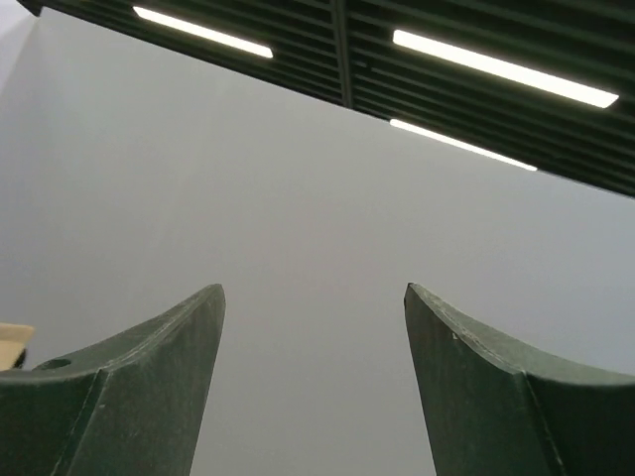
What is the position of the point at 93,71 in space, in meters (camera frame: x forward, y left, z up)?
(0.690, 0.401, 0.305)

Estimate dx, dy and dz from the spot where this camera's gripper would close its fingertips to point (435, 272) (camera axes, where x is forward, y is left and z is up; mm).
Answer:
(429, -175, -25)

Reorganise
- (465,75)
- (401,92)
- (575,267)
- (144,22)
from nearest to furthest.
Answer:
1. (575,267)
2. (465,75)
3. (401,92)
4. (144,22)

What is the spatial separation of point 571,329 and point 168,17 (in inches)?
130.76

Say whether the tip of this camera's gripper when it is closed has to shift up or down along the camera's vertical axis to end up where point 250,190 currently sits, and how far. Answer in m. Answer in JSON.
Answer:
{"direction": "up", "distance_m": 0.103}

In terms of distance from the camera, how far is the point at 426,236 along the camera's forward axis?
0.588 meters

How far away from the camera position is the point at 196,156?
650 mm

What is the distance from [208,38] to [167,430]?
11.017 feet

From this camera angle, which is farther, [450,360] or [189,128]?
[189,128]

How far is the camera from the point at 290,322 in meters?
0.598

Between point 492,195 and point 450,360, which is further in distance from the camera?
point 492,195

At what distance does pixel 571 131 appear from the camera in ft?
7.910

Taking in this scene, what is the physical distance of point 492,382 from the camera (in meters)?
0.075

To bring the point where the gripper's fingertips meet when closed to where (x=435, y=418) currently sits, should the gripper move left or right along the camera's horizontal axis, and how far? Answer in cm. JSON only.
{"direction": "right", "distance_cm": 3.5}

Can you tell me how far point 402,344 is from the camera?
57.2cm

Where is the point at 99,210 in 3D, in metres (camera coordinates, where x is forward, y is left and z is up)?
(0.658, 0.371, 0.054)

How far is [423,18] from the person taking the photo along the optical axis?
79.12 inches

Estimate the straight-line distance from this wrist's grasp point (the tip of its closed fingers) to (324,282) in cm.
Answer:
45.3

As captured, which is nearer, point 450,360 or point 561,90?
point 450,360

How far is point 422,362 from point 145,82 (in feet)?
2.360

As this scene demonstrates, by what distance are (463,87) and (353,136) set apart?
2230 mm

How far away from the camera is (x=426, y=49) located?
7.217ft

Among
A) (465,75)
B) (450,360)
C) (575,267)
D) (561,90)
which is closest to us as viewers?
(450,360)

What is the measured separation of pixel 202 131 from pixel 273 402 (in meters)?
0.451

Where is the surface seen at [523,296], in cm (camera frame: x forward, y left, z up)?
(55.6, -29.5, -7.7)

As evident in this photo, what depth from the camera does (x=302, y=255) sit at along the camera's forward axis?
0.610 m

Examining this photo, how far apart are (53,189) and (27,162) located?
2.94 inches
